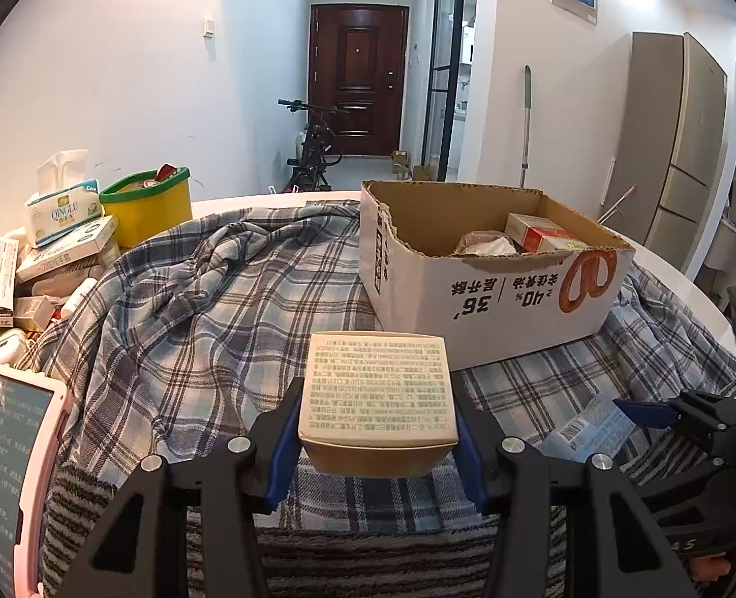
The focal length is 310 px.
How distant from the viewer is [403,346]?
0.111 meters

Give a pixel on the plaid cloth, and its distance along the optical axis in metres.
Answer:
(198,316), 0.239 metres

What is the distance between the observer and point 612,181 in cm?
141.2

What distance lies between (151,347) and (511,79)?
1.718 meters

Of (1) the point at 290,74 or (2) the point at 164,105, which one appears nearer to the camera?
(2) the point at 164,105

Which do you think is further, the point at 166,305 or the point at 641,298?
the point at 641,298

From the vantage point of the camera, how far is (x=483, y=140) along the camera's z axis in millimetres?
1358

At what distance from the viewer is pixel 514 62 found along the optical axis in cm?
108.8

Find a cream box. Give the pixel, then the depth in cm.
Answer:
(376, 392), 9.9 cm

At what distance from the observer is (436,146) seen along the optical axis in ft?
8.332

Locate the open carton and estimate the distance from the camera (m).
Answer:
(478, 286), 0.171 m

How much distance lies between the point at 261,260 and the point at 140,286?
136 millimetres

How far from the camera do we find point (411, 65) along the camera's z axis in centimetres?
295.2

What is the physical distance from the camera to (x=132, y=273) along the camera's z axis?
239mm

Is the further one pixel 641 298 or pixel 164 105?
pixel 164 105

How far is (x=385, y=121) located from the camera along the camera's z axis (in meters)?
3.630

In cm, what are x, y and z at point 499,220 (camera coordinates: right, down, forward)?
(13.5, -8.1, 29.4)

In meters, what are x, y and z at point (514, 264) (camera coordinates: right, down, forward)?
(0.086, -0.021, 0.168)

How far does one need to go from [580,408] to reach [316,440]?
0.671ft

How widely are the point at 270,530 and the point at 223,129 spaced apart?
1.553 meters
